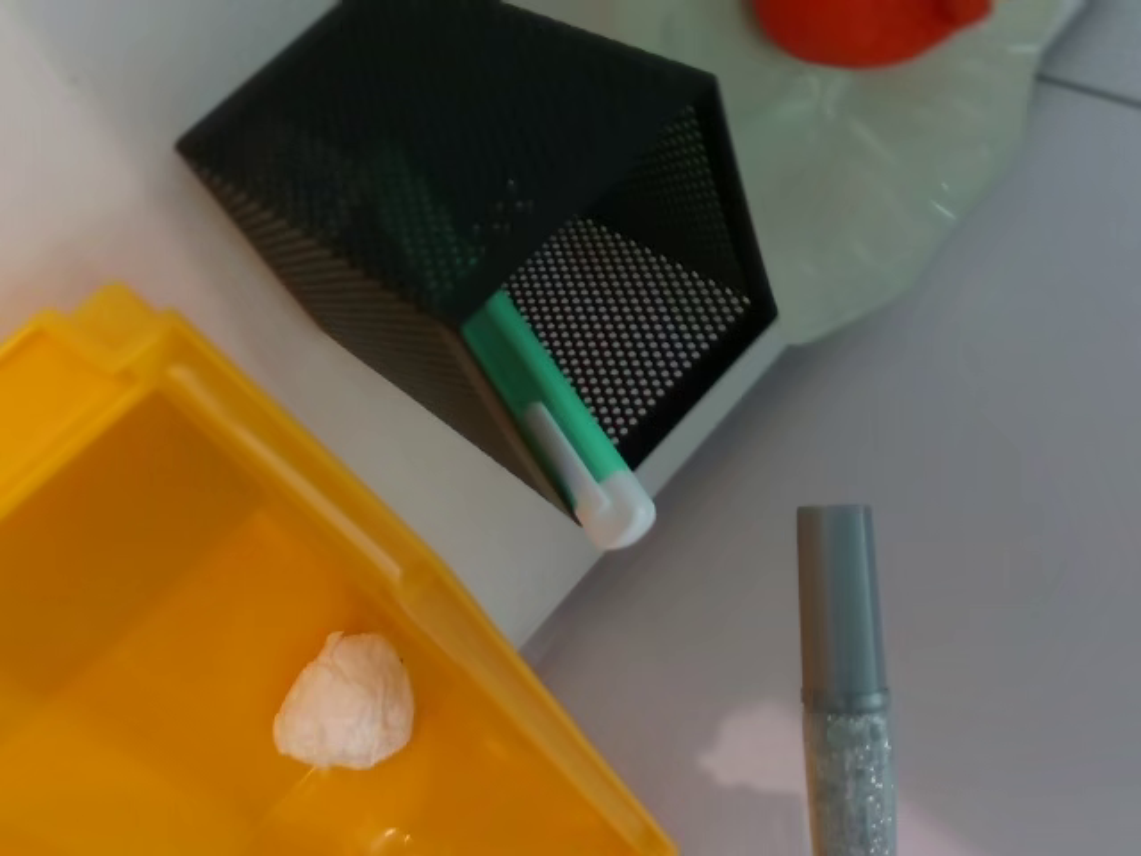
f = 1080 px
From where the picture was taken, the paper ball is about 13.0 inches away.
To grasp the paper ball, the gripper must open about 1.6 inches.
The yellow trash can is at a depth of 11.3 inches.
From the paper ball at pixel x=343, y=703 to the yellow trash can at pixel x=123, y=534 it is 3.4 inches.
